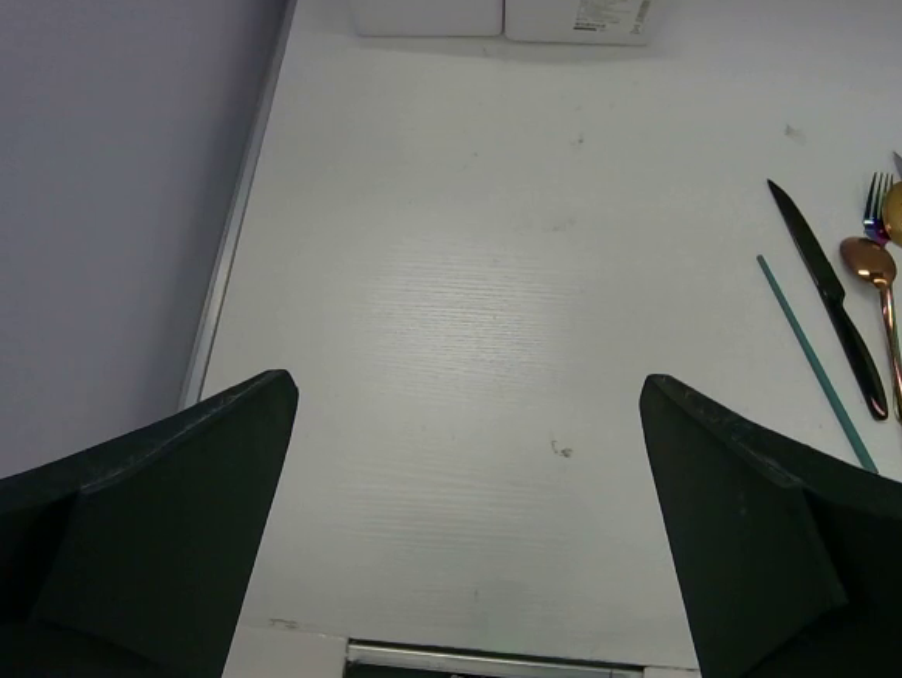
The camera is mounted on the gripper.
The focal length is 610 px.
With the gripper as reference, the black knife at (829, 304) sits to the right.
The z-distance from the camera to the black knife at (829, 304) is 48.5 cm.
